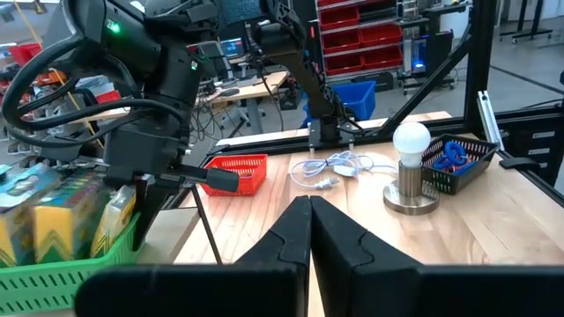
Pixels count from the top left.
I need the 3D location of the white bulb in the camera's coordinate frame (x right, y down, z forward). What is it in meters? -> [0.211, -0.042, 0.470]
